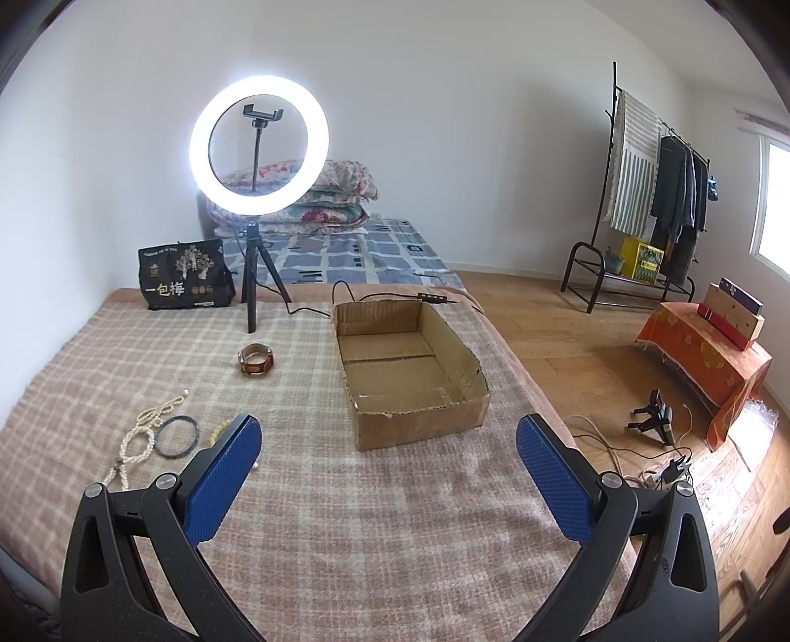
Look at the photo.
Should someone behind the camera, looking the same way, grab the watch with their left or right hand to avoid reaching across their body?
Left.
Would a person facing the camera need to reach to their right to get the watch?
Yes.
